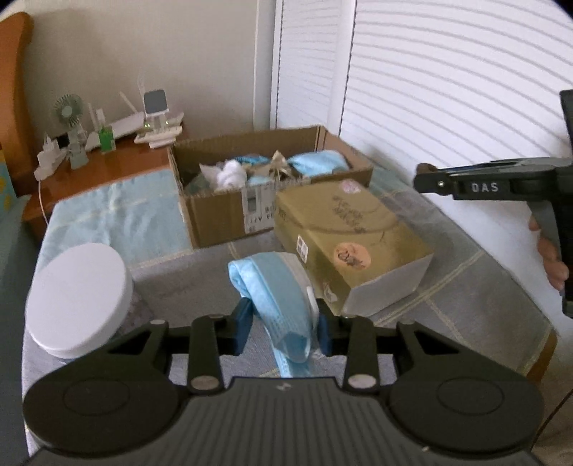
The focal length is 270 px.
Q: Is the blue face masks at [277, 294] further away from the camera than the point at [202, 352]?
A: yes
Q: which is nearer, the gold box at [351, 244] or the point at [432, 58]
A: Pretty sure it's the gold box at [351, 244].
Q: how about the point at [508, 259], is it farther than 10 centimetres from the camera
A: yes
